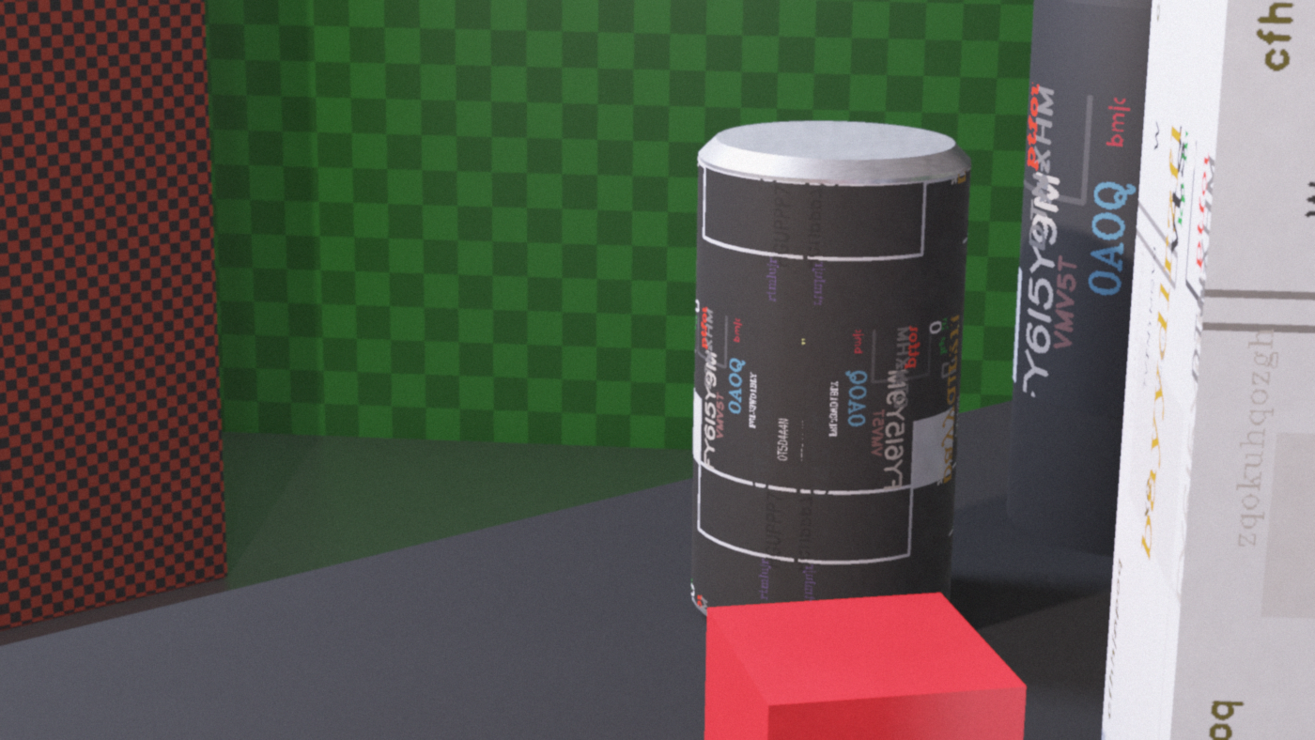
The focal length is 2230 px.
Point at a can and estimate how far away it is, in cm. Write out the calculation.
Location: (827, 362)
Endpoints: (695, 367), (960, 371)
Size in the image = sqrt((960 - 695)^2 + (371 - 367)^2) = 265 px
True size: about 6.4 cm
Distance from the camera = focal length * true size / size in the image = 2230 * 6.4 / 265 = 53.9 cm
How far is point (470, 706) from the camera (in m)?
0.512
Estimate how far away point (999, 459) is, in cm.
70.2
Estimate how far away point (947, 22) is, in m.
3.624
